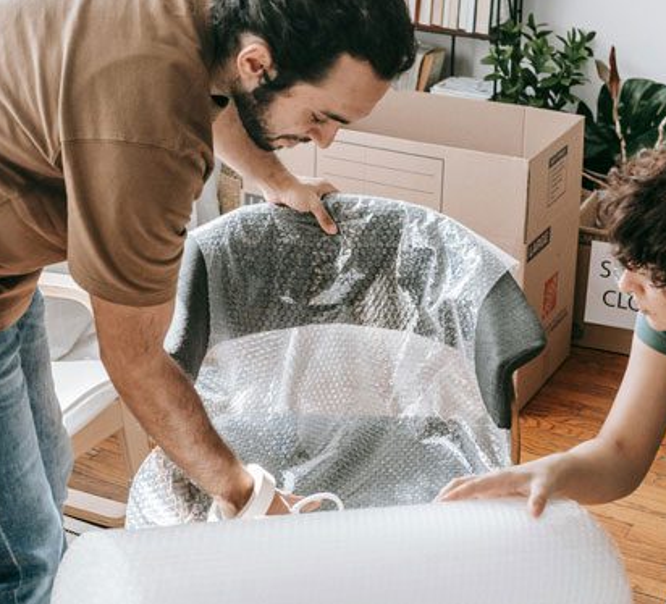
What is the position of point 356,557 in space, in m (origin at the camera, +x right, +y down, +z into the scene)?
(0.02, 0.23, 1.15)

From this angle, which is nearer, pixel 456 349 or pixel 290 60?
pixel 290 60

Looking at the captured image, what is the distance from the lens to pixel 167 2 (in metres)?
1.24

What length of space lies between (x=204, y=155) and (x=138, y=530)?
1.16 feet

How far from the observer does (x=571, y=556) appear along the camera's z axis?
1.20m

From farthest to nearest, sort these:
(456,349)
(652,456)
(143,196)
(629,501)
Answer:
(629,501)
(456,349)
(652,456)
(143,196)

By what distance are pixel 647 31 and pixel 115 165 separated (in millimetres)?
2344

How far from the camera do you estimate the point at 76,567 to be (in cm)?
119

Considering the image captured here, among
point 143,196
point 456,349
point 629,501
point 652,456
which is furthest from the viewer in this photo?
point 629,501

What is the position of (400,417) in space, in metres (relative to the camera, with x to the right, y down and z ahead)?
(0.10, 0.17, 1.96)

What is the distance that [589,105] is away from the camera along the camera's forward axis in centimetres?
334

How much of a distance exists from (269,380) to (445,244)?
13.2 inches

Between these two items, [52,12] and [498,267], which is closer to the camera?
[52,12]

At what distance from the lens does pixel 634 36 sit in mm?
3265

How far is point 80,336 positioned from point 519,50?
1248 mm

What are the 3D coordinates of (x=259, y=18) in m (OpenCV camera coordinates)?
(-0.07, -0.26, 1.20)

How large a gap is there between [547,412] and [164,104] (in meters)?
1.64

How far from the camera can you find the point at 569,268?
2.79 metres

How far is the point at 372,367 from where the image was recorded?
1.96 m

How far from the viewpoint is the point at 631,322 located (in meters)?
2.80

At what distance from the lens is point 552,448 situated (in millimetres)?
2528

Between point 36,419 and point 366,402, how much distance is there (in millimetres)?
560

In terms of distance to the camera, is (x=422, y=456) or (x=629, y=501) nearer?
(x=422, y=456)
